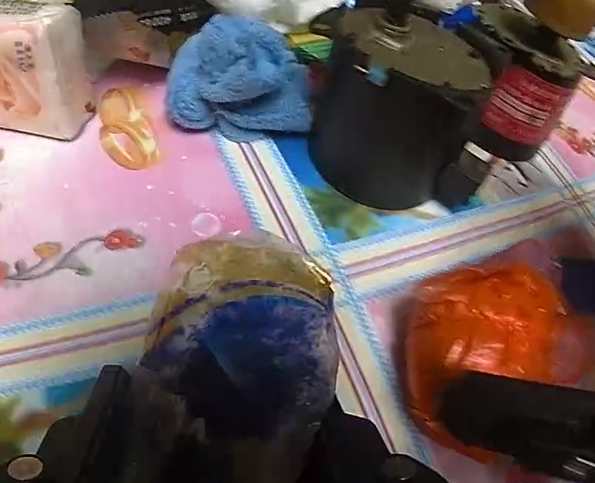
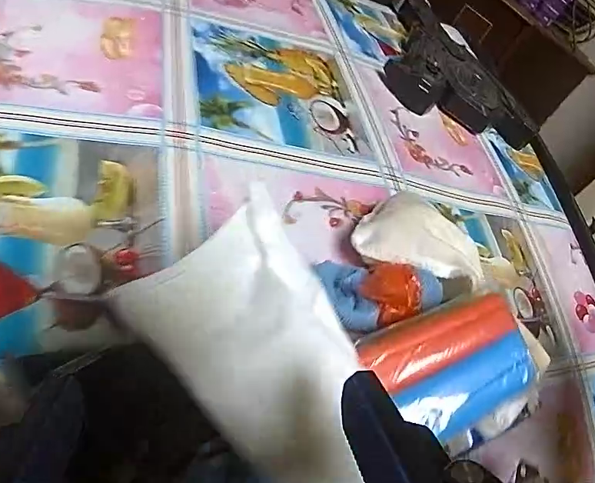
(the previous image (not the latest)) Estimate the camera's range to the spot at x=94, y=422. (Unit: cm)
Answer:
8.4
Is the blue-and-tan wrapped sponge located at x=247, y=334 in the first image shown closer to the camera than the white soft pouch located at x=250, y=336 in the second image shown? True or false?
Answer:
true
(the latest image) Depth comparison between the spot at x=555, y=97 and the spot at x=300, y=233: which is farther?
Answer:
spot at x=555, y=97
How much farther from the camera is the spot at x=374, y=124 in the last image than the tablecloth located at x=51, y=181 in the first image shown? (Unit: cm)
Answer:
19.4
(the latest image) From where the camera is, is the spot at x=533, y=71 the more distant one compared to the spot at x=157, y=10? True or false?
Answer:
true
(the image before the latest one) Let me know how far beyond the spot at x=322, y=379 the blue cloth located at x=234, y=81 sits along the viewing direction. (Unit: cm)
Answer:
6.2
